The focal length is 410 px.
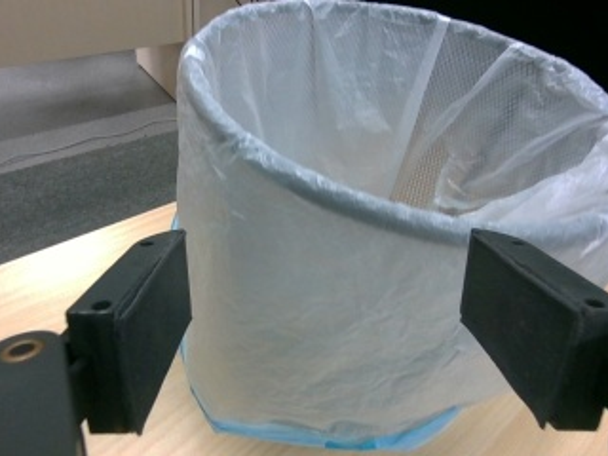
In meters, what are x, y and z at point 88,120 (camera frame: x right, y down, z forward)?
(-0.890, -0.443, 1.677)

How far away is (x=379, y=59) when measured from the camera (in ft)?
1.013

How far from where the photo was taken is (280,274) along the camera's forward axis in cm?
16.7

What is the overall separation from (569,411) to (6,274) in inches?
18.72

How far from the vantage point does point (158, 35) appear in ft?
4.952

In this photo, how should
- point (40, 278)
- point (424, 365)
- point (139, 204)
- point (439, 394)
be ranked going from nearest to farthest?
1. point (424, 365)
2. point (439, 394)
3. point (40, 278)
4. point (139, 204)

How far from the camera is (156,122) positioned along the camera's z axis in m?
1.747

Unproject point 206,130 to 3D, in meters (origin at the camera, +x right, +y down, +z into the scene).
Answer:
(-0.039, -0.039, 0.164)

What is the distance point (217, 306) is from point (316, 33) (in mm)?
204

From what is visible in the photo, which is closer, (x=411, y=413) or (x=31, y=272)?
(x=411, y=413)

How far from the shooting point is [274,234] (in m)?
0.157

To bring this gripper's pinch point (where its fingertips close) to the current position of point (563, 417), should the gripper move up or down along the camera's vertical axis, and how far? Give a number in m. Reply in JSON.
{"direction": "down", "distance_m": 0.026}

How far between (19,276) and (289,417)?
0.329 m

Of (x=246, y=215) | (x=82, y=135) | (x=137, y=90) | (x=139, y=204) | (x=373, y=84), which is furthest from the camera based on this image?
(x=137, y=90)

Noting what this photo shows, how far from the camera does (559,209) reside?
20.1 centimetres

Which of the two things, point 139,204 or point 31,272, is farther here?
point 139,204

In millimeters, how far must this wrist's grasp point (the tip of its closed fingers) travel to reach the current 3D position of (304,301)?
62

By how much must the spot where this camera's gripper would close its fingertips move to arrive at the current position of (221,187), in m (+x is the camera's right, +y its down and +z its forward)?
(-0.040, -0.024, 0.049)

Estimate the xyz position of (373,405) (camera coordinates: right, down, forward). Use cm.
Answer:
(3.7, 9.4, 21.8)

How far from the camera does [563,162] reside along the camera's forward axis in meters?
0.245

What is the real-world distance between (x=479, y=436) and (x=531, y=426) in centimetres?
5.5

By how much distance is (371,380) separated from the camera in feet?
0.659

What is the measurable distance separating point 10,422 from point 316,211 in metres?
0.106

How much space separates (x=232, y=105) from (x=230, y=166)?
12.1cm

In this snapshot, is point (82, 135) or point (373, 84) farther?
point (82, 135)

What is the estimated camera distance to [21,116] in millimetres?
1626

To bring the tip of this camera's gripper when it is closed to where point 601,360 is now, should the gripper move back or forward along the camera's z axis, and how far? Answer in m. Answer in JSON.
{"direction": "back", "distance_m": 0.044}
